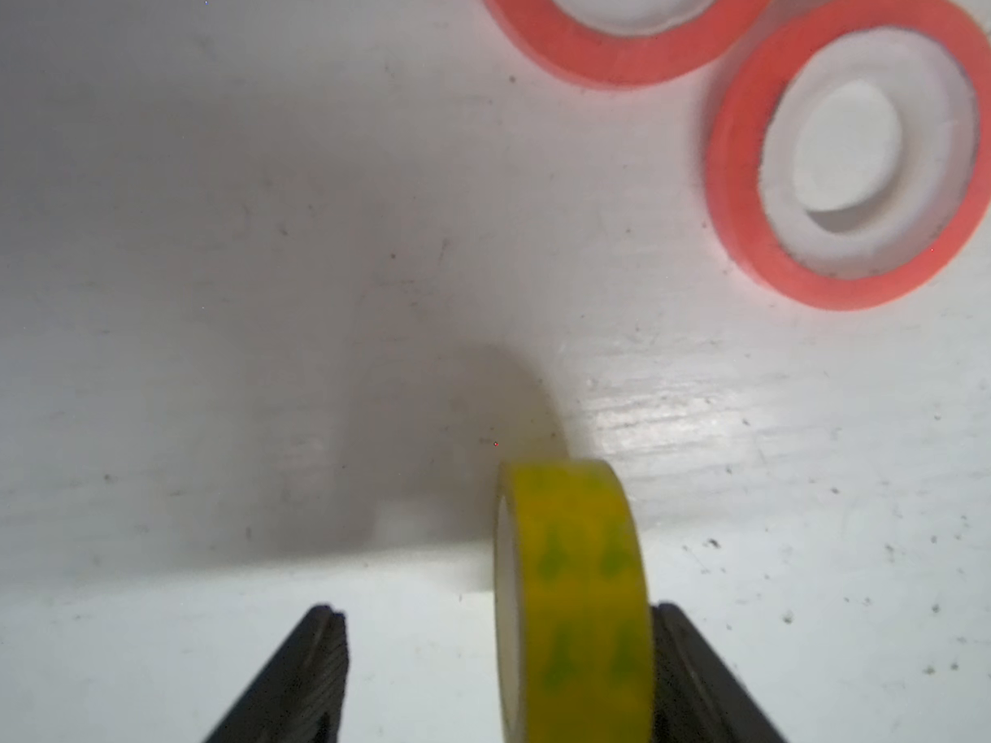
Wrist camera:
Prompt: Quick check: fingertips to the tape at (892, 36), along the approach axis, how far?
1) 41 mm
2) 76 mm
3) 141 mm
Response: 1

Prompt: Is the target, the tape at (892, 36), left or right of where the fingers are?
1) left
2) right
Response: 2

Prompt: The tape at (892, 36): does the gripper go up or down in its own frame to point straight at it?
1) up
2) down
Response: 1

